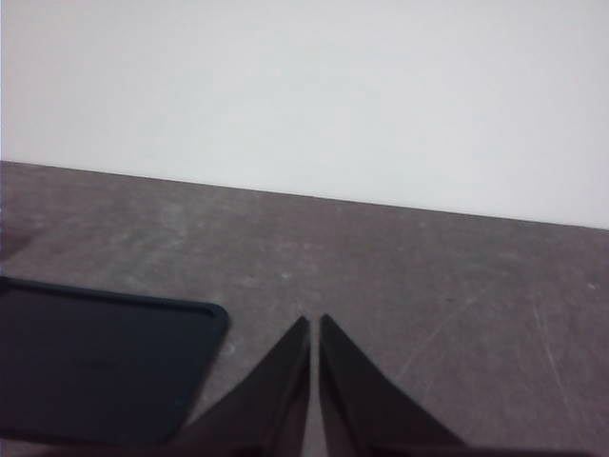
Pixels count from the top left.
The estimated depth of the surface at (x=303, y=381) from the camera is 100 millimetres.
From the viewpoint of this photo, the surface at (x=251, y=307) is 434 millimetres away.
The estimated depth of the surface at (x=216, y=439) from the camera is 67 millimetres.
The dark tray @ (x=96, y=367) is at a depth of 337 millimetres.
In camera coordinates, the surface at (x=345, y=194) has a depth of 734 millimetres.
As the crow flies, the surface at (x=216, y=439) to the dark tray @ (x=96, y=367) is 320 millimetres.
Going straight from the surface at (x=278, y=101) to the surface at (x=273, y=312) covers 381 millimetres.
